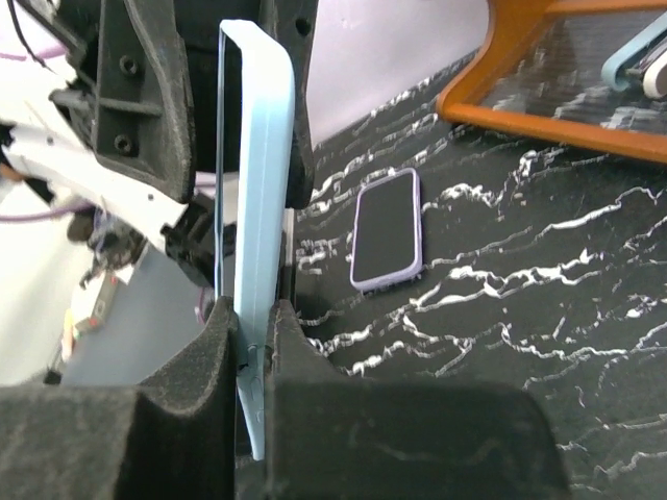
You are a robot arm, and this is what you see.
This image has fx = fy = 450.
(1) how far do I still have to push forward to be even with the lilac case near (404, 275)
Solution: 17.7 centimetres
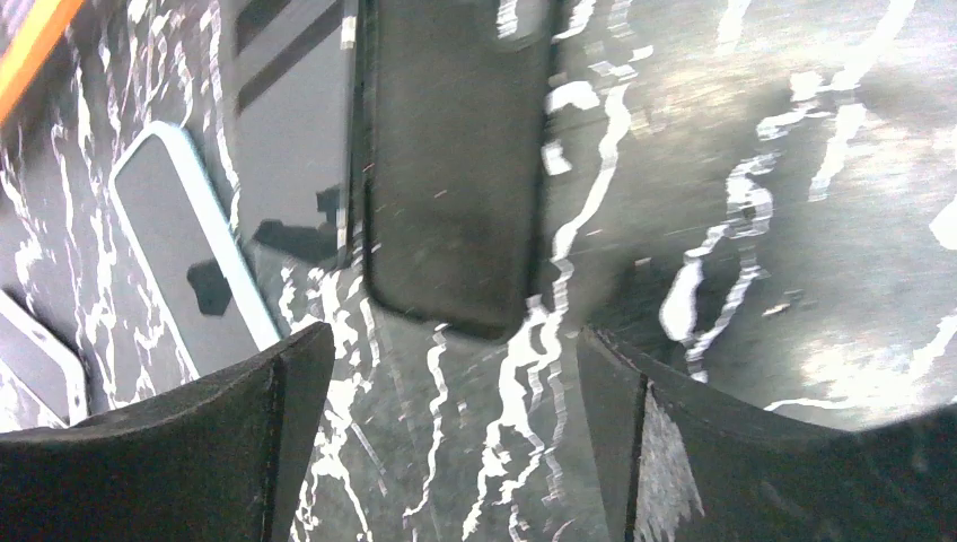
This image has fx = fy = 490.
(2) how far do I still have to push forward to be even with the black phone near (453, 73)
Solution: 8.5 centimetres
